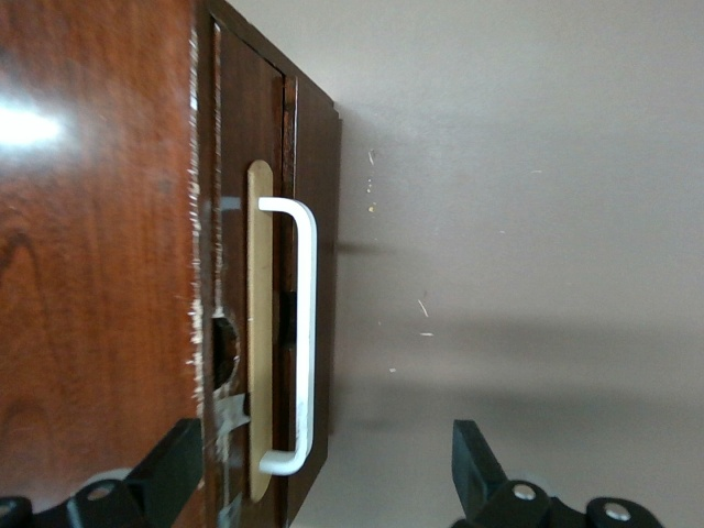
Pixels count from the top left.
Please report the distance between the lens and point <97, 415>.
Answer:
0.216 metres
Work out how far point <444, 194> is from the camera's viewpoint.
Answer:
0.364 metres
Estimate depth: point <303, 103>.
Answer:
0.276 metres
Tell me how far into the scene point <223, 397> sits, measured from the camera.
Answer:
0.215 metres
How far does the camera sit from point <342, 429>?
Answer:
0.413 metres
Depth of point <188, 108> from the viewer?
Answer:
0.184 metres
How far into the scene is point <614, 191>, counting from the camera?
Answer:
0.334 metres
